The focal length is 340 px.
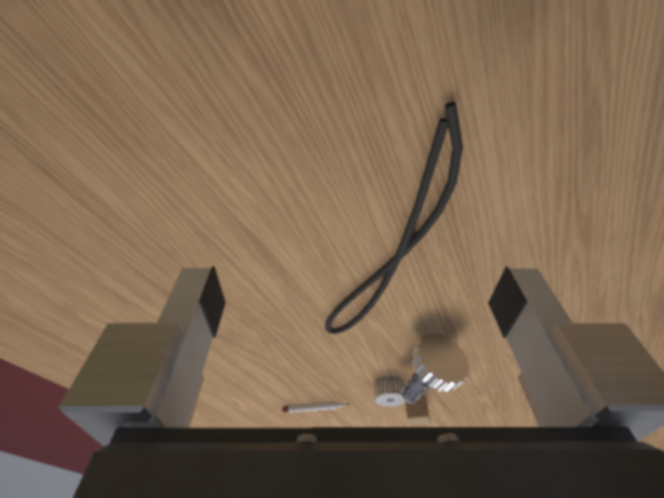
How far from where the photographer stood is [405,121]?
7.02 inches

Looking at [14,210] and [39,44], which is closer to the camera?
[39,44]

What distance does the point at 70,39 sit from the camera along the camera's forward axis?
15.4 centimetres

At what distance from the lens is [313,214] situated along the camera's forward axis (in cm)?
22.1

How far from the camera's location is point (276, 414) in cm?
45.0

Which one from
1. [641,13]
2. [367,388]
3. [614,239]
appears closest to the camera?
[641,13]

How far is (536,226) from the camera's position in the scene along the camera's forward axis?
22.6 cm

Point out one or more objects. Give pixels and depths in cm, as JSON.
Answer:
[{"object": "bolt", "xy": [435, 367], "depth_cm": 28.7}, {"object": "pen", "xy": [313, 406], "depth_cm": 41.9}, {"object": "block", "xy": [418, 411], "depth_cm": 39.3}, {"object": "gear", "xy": [388, 391], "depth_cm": 36.3}]

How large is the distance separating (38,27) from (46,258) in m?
0.167

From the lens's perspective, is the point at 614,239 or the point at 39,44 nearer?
the point at 39,44

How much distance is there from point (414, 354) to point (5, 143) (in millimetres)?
318

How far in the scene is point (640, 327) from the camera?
0.999 ft

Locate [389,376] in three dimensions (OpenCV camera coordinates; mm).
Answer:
(63, 140, 373)

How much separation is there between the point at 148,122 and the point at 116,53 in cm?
3.3

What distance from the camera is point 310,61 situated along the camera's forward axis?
0.159m

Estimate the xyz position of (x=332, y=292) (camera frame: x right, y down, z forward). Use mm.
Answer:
(1, 35, 275)

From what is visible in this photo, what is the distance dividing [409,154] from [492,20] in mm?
69

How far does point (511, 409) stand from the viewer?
0.430 metres
